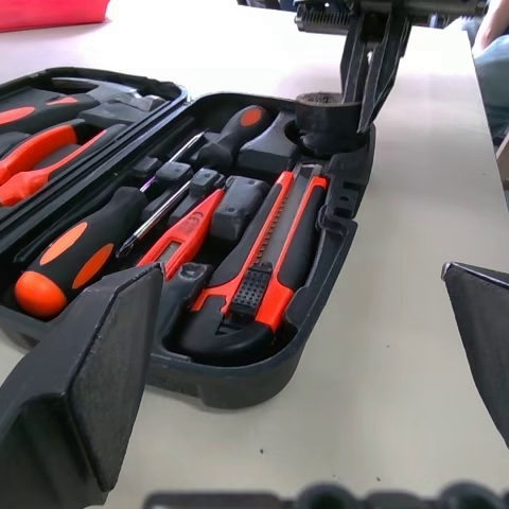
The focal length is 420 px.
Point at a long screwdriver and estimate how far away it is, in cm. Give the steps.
Position in the image: (75, 248)
Endpoints: (73, 227), (108, 261)
Apparent size = √((108 − 73)² + (261 − 227)²) = 49 px
Actual size ≈ 2.3 cm
Depth = focal length × actual size / apparent size = 420 × 2.3 / 49 = 19.7 cm
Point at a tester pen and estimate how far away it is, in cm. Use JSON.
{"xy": [180, 228], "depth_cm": 20.7}
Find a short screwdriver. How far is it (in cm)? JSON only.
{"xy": [240, 122], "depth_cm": 29.2}
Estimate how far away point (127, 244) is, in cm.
20.2
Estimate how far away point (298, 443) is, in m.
0.138
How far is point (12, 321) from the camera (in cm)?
15.1
